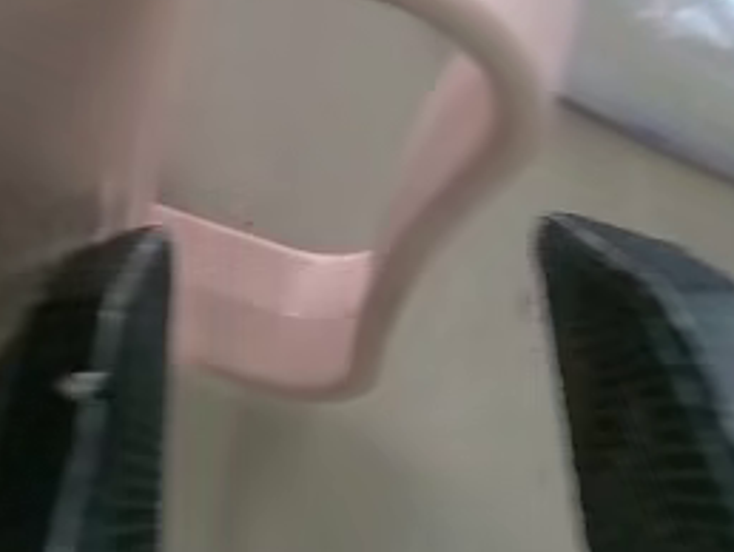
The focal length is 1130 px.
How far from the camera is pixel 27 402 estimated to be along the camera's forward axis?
67 millimetres

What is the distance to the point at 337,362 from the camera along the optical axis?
0.411 ft

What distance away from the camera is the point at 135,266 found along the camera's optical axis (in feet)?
0.259

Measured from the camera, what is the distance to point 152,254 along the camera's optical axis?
0.082 metres

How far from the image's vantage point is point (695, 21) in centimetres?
15.7

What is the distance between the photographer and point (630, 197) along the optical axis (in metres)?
0.155

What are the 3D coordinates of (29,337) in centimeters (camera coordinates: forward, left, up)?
(7.1, 2.2, -0.4)

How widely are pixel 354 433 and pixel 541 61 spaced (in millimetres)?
64

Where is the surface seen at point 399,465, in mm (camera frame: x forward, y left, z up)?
(128, -3, -21)

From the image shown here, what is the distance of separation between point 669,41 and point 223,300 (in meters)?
0.075

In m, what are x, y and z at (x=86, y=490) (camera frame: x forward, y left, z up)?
(0.063, 0.016, -0.012)

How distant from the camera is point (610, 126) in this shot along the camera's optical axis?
0.516ft

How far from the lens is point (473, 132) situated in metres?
0.081

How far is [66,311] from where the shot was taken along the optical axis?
72 millimetres
